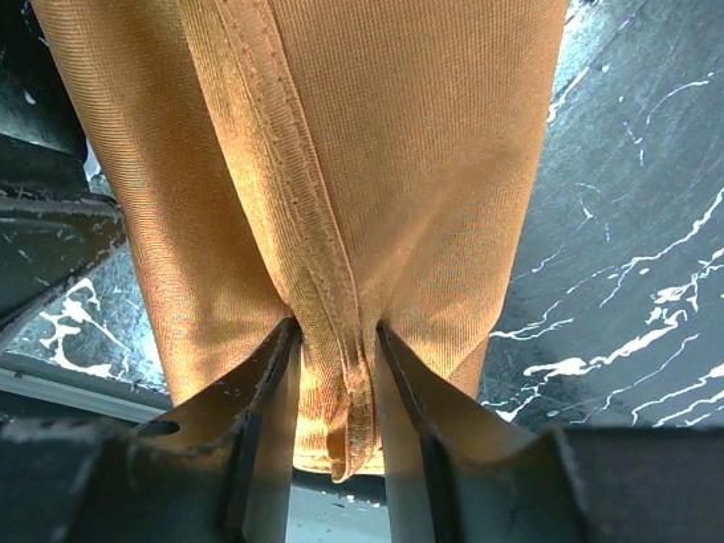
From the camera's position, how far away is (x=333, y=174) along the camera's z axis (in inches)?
4.12

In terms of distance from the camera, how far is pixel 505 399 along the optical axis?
0.645 feet

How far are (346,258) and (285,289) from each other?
0.058 ft

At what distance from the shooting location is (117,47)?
91mm

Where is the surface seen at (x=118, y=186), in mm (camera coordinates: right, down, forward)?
(-52, -18, 108)

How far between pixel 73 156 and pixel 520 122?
0.100 metres

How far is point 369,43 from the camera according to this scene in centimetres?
9.1

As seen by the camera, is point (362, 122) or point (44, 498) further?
point (362, 122)

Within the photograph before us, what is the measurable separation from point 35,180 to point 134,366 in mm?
88

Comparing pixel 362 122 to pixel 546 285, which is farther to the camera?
pixel 546 285

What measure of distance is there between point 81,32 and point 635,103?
0.376 feet

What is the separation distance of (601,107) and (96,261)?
0.117m

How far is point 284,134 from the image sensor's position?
0.320 ft

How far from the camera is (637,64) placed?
0.112 m

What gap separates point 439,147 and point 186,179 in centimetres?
5.4

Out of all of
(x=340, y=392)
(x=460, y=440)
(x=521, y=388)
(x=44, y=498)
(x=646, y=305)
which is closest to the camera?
(x=44, y=498)

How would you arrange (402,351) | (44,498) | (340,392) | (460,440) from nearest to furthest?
(44,498) < (460,440) < (402,351) < (340,392)

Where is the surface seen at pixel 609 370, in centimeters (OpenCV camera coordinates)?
(8.8, 3.5, 18.7)

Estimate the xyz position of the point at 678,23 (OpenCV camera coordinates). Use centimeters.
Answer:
(6.4, -5.0, 10.7)

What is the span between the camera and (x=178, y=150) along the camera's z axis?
0.107 meters

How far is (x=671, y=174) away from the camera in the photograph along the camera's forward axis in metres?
0.132

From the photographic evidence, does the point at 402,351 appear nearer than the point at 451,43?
No

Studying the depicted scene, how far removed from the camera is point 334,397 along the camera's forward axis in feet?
0.476
